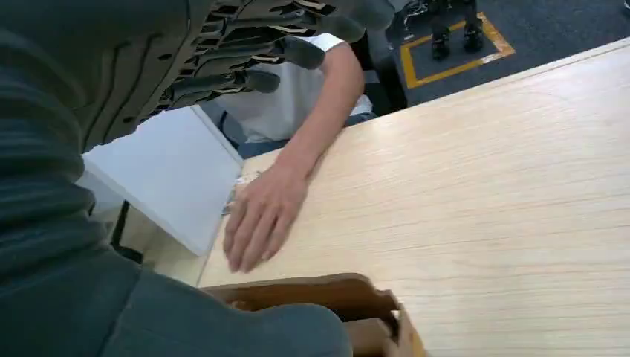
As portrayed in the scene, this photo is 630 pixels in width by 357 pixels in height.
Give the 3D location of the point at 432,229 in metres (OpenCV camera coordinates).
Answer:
(0.125, 0.051, 0.337)

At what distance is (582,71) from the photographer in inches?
15.40

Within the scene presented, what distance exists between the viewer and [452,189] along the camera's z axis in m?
0.360

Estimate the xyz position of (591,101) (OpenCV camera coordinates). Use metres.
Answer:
(0.310, -0.088, 0.356)

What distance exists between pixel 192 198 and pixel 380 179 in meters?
0.254

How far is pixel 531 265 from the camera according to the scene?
271 millimetres

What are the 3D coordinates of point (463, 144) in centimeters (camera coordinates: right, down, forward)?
(18.5, -4.5, 39.7)

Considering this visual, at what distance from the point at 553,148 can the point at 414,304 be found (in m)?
0.224

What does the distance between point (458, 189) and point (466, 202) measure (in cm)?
2.1

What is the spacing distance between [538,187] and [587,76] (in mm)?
179

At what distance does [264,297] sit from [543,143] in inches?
13.20

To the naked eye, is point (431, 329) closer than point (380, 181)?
Yes

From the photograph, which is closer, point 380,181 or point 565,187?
point 565,187

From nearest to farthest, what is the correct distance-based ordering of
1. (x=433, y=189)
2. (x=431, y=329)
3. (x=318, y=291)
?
1. (x=318, y=291)
2. (x=431, y=329)
3. (x=433, y=189)

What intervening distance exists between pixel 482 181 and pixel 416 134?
12.7cm

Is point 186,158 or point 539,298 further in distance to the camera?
point 186,158

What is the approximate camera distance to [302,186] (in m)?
0.466

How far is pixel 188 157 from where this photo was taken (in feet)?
1.471

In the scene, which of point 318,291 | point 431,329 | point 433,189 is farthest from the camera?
point 433,189

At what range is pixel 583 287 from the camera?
0.245 m

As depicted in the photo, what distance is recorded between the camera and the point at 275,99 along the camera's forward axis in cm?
75.1

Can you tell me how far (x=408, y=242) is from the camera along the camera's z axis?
339 mm

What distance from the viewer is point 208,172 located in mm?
479
